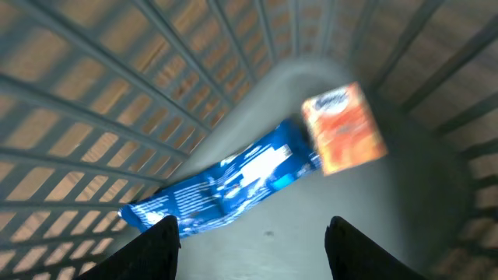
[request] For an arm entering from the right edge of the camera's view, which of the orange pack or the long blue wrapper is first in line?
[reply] the orange pack
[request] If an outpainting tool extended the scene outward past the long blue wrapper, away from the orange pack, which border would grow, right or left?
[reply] left
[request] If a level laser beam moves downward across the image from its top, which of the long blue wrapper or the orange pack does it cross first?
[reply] the orange pack
